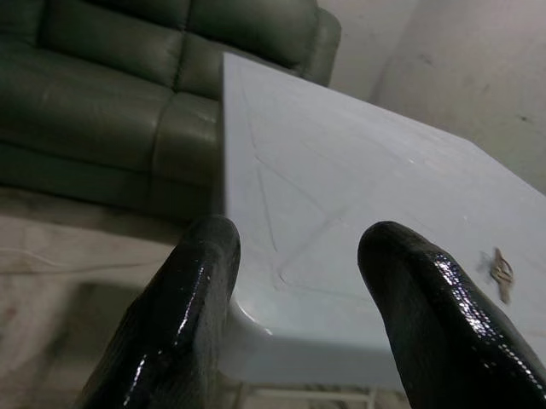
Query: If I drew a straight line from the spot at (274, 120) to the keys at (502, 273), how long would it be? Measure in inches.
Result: 13.1
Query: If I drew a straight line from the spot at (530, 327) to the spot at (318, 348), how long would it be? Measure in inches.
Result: 8.1
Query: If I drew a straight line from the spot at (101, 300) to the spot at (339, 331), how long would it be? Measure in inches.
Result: 35.3
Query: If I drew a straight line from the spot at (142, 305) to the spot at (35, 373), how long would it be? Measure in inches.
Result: 38.5
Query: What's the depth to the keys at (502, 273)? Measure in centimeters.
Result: 33.7
